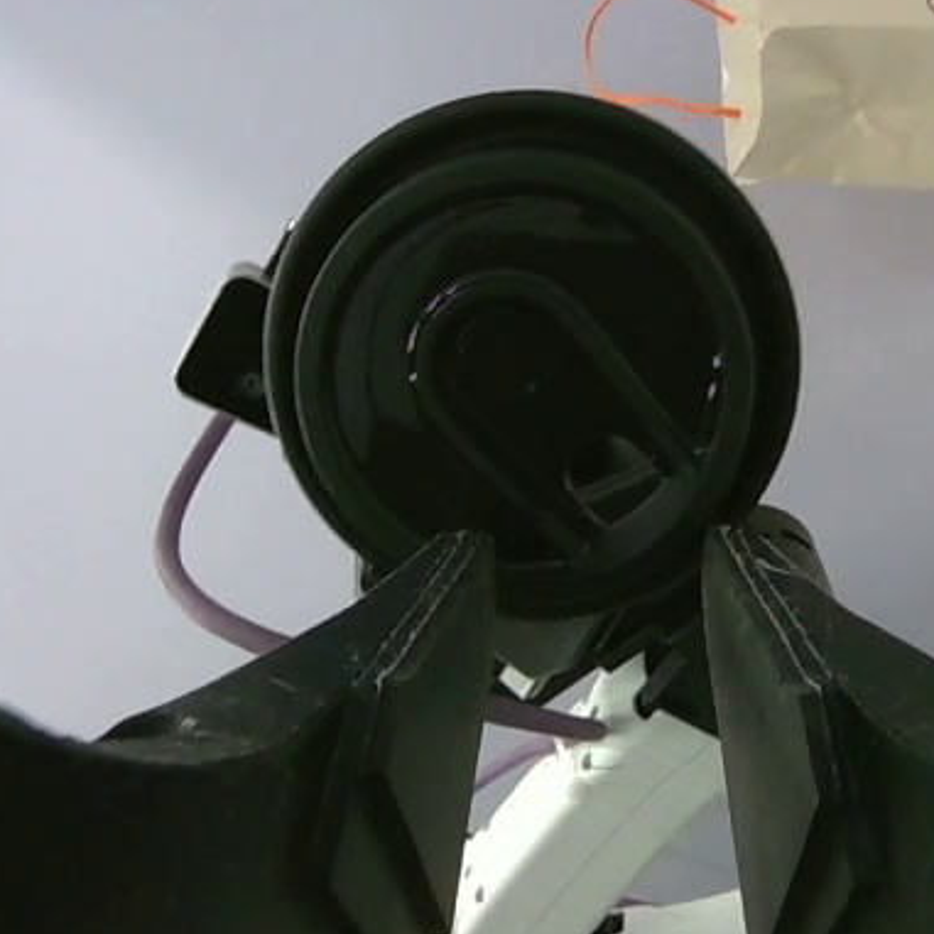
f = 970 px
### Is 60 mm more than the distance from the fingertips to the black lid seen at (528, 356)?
yes

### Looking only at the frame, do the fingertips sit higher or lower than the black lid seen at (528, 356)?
lower

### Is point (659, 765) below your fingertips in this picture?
yes

